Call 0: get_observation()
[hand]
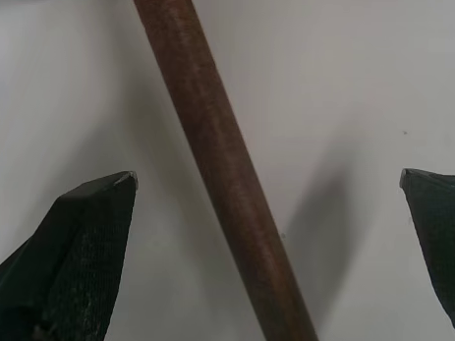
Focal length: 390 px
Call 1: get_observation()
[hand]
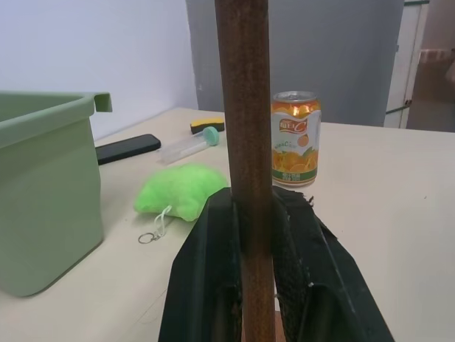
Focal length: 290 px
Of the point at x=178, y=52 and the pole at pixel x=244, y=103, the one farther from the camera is the point at x=178, y=52.
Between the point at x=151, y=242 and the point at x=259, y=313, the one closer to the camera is the point at x=259, y=313.
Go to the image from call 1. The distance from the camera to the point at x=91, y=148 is 27.1 cm.
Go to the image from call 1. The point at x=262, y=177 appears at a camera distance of 8.2 cm.
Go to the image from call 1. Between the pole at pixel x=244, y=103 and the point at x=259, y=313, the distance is 7.1 cm.
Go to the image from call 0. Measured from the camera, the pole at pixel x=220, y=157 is 8.4 cm away.
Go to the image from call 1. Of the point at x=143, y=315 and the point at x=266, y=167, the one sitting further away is the point at x=143, y=315.
